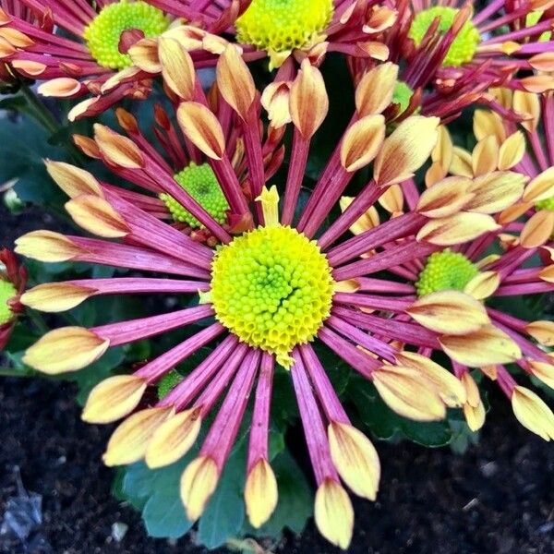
**Question:** Where along the depth axis is the flower disc florets located at (272, 289), counting from the camera, in centimeters? Answer in JSON.
**Answer:** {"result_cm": 17.4}

**Question:** camera to the chrysanthemum flower located at (250, 295) distance pls
Give it in centimeters. Answer in JSON.
**Answer:** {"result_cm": 17.3}

**Question:** Report the depth value at the green leaf located at (225, 503). Give it in centimeters. Answer in JSON.
**Answer:** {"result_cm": 20.6}

**Question:** dist the green leaf located at (225, 503) to the yellow bud tip located at (65, 350), in centimeters? Answer in JSON.
**Answer:** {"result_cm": 6.3}

